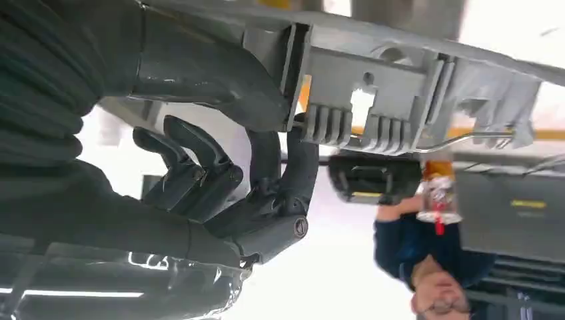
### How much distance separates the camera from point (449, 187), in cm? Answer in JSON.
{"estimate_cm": 66.2}

